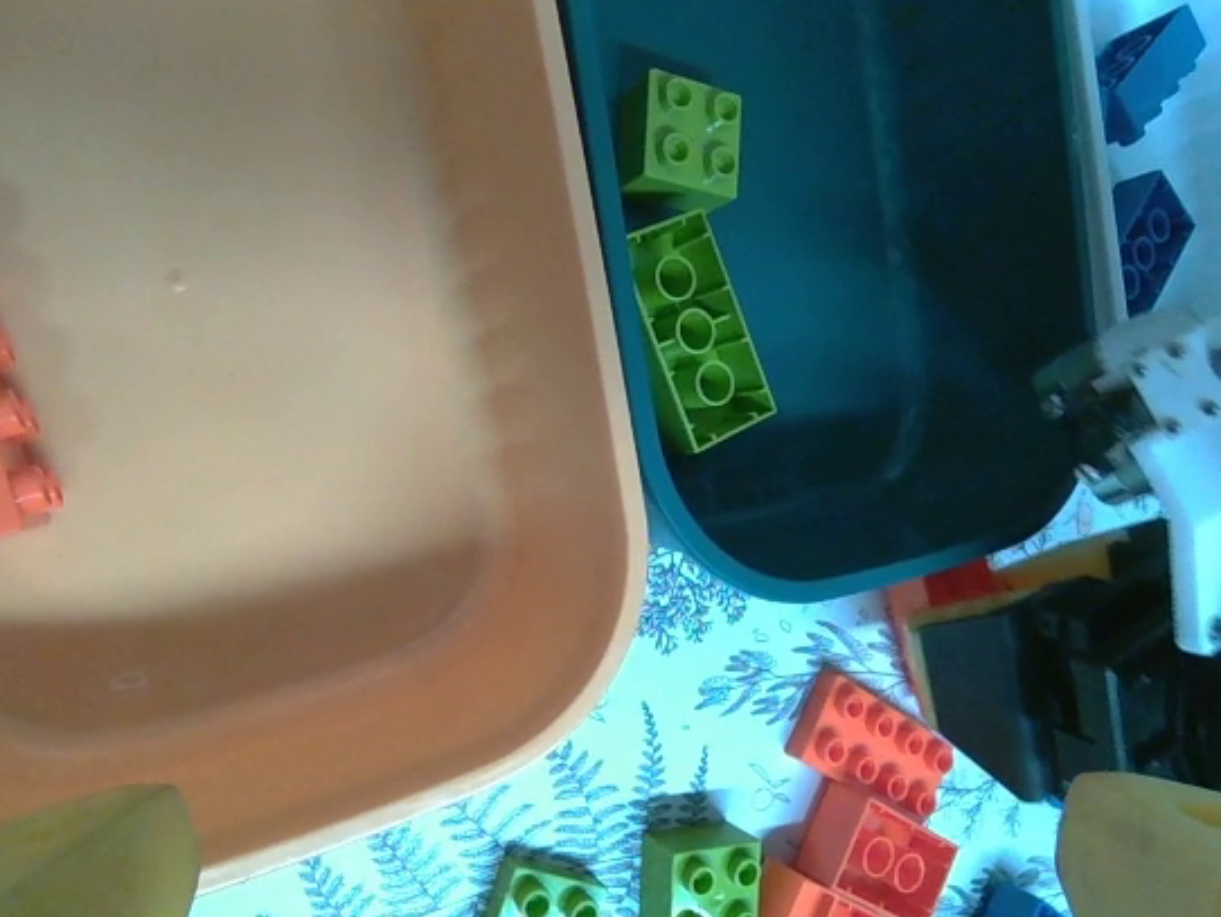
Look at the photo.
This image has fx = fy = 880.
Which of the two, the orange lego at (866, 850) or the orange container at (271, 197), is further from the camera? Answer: The orange lego
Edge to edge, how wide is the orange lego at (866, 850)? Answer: 3.0 cm
